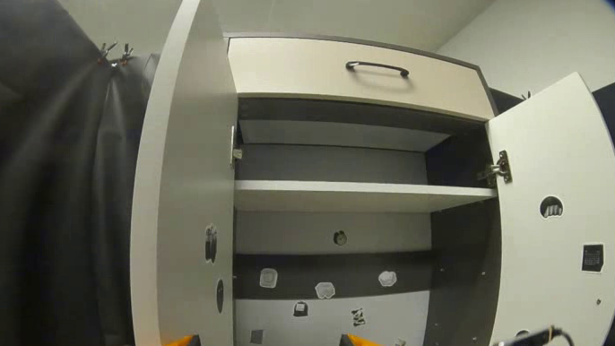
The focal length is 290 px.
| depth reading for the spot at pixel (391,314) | 627 millimeters |
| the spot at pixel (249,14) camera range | 1695 millimeters |
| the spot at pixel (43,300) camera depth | 363 millimeters |
